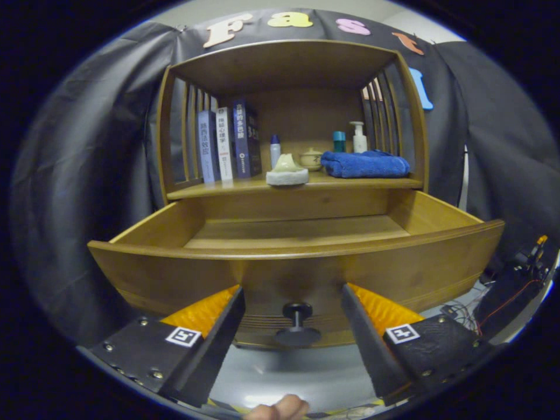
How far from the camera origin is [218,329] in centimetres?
7.9

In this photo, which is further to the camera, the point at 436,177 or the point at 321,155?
the point at 436,177

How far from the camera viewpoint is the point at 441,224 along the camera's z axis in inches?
9.45

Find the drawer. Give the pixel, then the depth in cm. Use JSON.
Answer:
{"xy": [161, 274], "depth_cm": 14.6}

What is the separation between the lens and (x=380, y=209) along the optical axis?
0.453 m

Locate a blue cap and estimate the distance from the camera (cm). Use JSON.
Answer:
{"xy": [275, 139], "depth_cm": 57.9}

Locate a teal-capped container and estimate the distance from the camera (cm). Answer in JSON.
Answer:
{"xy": [339, 140], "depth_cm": 54.6}

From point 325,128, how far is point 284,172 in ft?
1.428

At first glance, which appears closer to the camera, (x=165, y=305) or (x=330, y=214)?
(x=165, y=305)

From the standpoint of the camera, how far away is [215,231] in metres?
0.456

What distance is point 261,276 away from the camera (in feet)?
0.447

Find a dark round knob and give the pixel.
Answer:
(297, 324)

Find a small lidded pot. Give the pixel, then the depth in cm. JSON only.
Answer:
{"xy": [311, 158], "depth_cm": 55.4}

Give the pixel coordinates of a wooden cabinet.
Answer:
[293,64]

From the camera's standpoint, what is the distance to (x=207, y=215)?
0.508 metres

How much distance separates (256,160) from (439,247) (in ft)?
1.930

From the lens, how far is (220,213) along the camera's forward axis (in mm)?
502

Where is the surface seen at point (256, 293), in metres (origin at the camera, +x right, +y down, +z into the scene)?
(-0.020, 0.077, 0.142)

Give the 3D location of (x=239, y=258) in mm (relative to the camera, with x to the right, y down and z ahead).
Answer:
(-30, 40, 133)

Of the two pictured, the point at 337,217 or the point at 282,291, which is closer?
the point at 282,291

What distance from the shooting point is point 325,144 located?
0.647 m

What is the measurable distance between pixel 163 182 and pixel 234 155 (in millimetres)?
254

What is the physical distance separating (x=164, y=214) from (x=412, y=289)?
1.350ft
